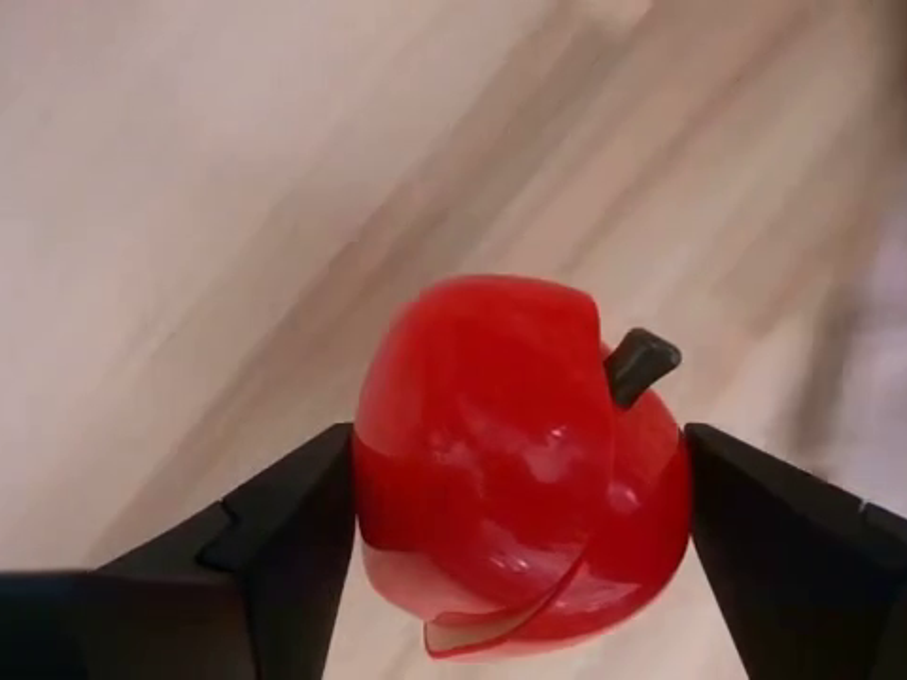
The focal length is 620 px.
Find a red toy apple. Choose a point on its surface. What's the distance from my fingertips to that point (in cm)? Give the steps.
Where the fingertips would meet: at (535, 449), depth ≈ 10.9 cm
Red toy apple: at (524, 461), depth ≈ 8.3 cm
Forward = object depth - fingertip depth = 8.3 - 10.9 = -2.6 cm
Right of the fingertips ≈ -0.4 cm
Down from the fingertips ≈ -0.3 cm
Total distance = sqrt(forward^2 + right^2 + down^2) = sqrt((-2.6)^2 + (-0.4)^2 + (-0.3)^2) = 2.6 cm
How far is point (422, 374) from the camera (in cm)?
9.0
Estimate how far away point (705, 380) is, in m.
0.196
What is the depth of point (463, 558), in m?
0.085
